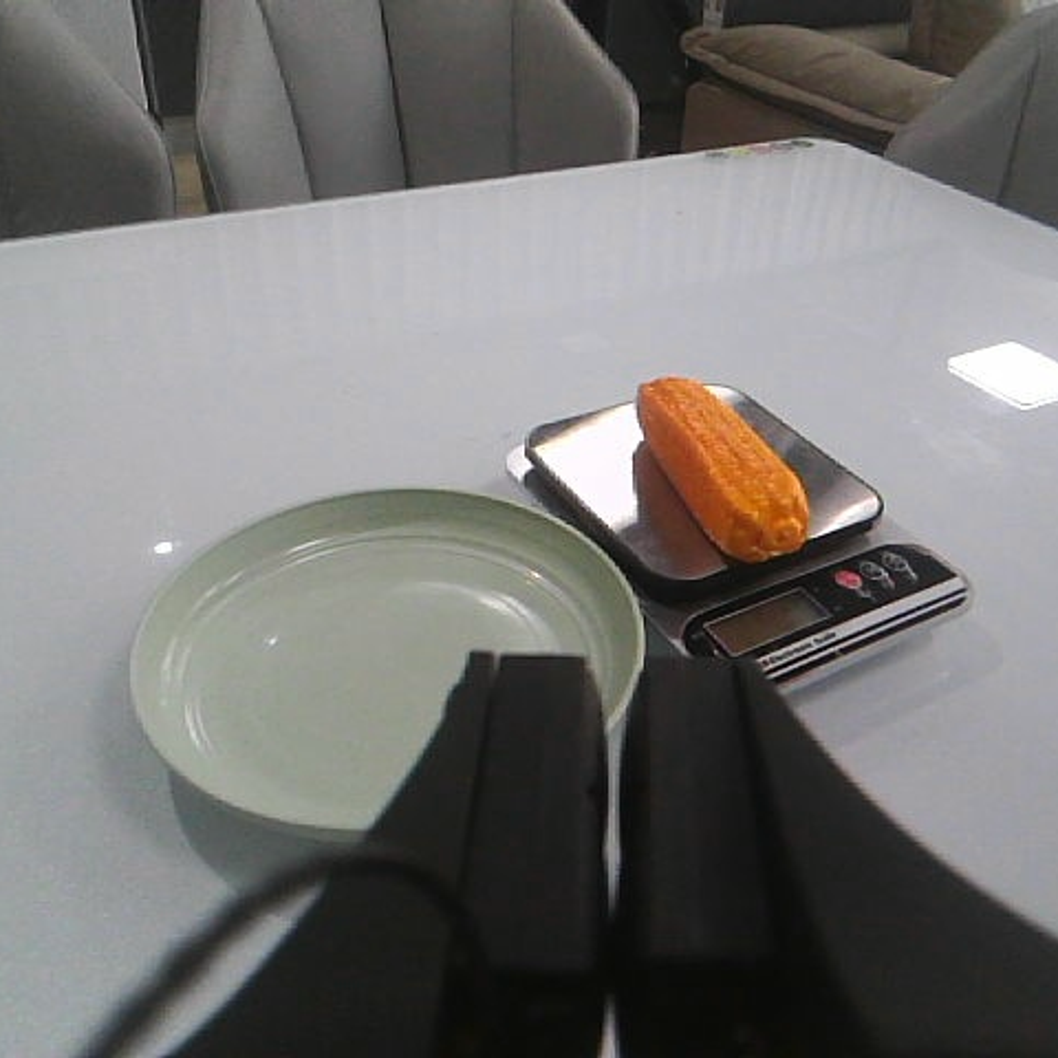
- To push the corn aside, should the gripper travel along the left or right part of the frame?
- Right
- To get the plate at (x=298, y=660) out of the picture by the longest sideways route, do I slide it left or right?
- Right
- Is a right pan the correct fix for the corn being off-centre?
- Yes
